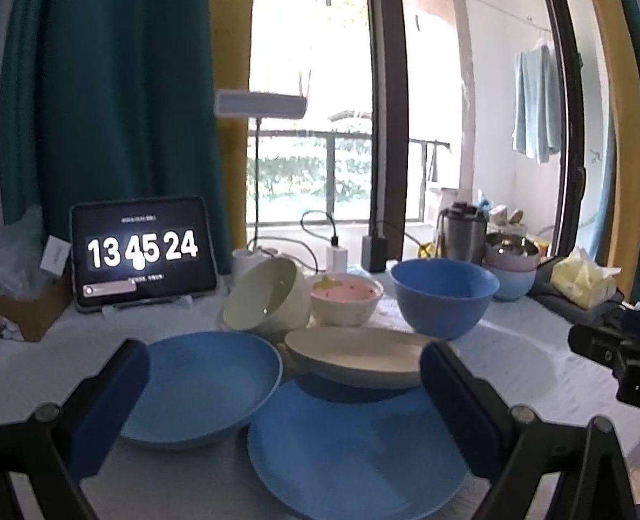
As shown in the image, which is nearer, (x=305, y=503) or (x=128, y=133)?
(x=305, y=503)

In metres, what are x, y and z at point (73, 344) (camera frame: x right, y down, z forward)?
(-0.325, 0.119, 0.342)

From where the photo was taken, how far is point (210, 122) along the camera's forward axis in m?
0.489

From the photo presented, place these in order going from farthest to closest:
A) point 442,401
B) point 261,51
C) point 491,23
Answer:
point 491,23 > point 261,51 > point 442,401

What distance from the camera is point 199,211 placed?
552 millimetres

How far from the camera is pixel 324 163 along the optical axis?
2170mm

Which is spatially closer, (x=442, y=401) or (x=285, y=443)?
(x=442, y=401)

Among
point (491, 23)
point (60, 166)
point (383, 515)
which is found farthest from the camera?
point (491, 23)

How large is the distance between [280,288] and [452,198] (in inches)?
87.30

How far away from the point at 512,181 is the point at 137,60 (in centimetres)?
280.8

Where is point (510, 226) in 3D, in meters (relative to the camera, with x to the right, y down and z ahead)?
(0.424, -0.070, 0.645)

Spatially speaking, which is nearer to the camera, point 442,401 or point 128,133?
point 442,401

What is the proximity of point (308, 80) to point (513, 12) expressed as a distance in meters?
2.011

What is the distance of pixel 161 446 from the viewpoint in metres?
0.204

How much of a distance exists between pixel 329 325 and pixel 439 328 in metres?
0.149

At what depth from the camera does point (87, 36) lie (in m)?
0.366

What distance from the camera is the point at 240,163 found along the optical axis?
1.823 feet

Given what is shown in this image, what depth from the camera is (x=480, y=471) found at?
69 millimetres

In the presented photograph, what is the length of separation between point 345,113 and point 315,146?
0.310m

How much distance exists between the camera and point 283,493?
0.195 metres

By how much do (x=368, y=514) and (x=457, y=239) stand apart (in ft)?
1.483

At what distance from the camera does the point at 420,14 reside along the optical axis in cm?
186.3

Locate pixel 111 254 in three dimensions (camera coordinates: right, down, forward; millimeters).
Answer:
(-332, -7, 454)
